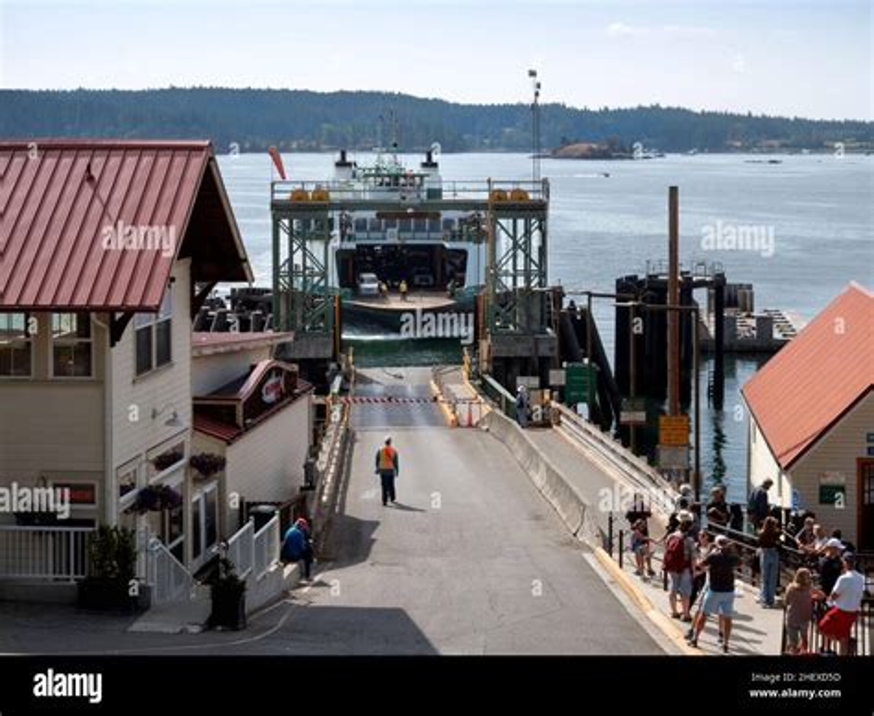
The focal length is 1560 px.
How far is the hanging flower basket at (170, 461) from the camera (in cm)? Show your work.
Edges: (153, 467), (183, 451)
Real size ≈ 38.4 cm
Apparent size = √((183 − 153)² + (467 − 451)²) = 34 px
Depth = focal length × real size / apparent size = 1560 × 38.4 / 34 = 1761.9 cm
